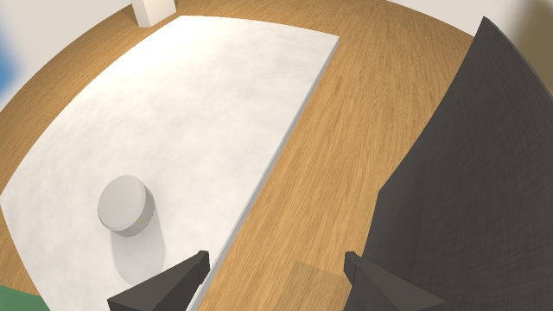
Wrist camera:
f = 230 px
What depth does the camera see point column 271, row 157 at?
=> 0.340 m
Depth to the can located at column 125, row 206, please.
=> 0.253 m
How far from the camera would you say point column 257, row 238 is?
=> 0.955 m
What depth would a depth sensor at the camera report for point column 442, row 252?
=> 0.337 m
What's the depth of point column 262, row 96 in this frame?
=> 0.419 m
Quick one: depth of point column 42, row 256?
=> 0.222 m
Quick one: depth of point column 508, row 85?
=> 0.246 m
